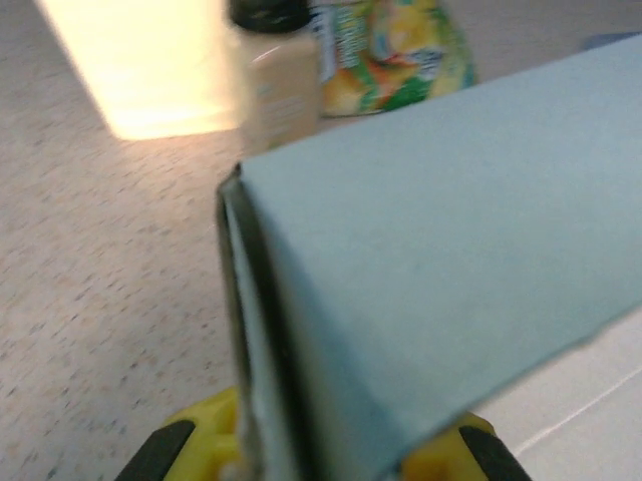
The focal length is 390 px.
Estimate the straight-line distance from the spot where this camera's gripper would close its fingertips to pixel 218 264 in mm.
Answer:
140

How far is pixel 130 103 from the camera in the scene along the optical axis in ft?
0.821

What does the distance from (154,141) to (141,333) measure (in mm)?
144

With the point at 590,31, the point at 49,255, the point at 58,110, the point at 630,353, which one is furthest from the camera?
the point at 590,31

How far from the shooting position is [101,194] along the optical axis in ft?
0.806

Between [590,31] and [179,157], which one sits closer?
[179,157]

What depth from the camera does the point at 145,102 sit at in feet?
0.820

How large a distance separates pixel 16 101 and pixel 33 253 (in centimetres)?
15.4

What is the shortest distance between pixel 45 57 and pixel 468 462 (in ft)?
1.392

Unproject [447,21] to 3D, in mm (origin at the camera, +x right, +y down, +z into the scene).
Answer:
(100, -173, 306)

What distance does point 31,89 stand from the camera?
30.6 cm

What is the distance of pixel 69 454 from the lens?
0.536ft

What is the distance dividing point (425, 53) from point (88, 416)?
301 millimetres

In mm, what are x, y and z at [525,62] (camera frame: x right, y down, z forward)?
(180, -157, 341)

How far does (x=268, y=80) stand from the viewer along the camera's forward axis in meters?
0.198

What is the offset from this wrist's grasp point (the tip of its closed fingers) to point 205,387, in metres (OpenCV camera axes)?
(-0.055, 0.034, 0.087)

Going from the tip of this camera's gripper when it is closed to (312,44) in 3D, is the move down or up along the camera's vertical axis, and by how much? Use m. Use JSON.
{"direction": "up", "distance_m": 0.133}

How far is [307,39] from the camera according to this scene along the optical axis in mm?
194

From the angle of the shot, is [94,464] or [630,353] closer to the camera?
[94,464]

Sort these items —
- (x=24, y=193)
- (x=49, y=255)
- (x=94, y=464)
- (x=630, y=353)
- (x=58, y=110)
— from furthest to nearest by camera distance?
(x=58, y=110), (x=24, y=193), (x=49, y=255), (x=630, y=353), (x=94, y=464)

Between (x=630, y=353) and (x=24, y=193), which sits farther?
(x=24, y=193)

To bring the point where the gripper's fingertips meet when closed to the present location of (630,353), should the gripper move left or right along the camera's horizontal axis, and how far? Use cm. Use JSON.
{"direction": "right", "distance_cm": 14.7}

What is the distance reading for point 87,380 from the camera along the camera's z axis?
0.181 metres

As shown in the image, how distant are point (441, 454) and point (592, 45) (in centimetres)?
43.9

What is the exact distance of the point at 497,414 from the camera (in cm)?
16.9

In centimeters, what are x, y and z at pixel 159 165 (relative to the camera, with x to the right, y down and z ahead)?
(-10.8, -5.0, 26.1)

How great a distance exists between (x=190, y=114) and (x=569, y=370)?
26.4cm
